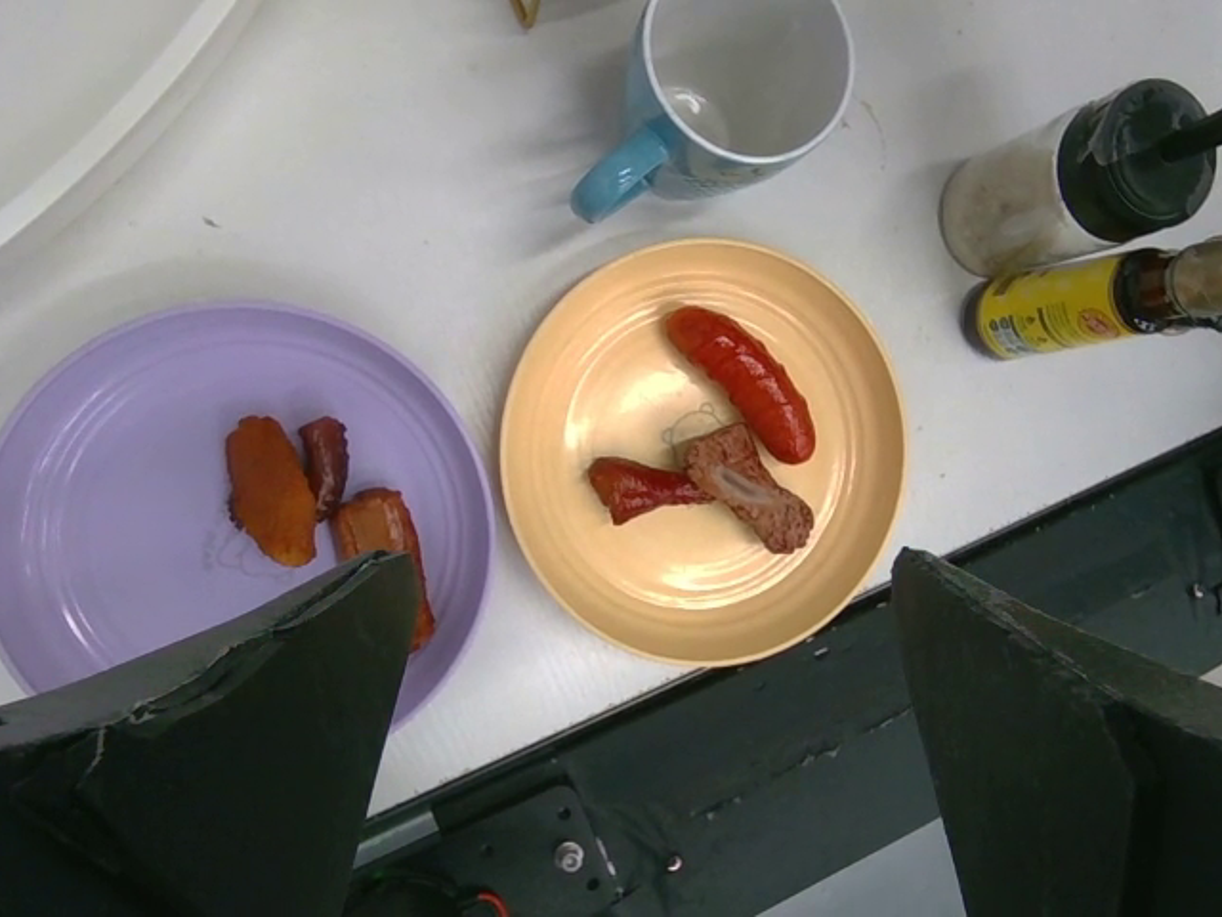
Which side of the frame, left or right, would you cut away to lose the blue mug seen at (739, 77) while keeping the yellow-labelled bottle seen at (1150, 291)?
Answer: Left.
Consider two statements: the blue mug seen at (739, 77) is to the right of the yellow-labelled bottle seen at (1150, 291), and the blue mug seen at (739, 77) is to the left of the yellow-labelled bottle seen at (1150, 291). Which statement holds, the second claim or the first claim?
Answer: The second claim.
Would the part of the purple plate seen at (115, 564) survive a crop that discards the left half of the image?
Answer: No.
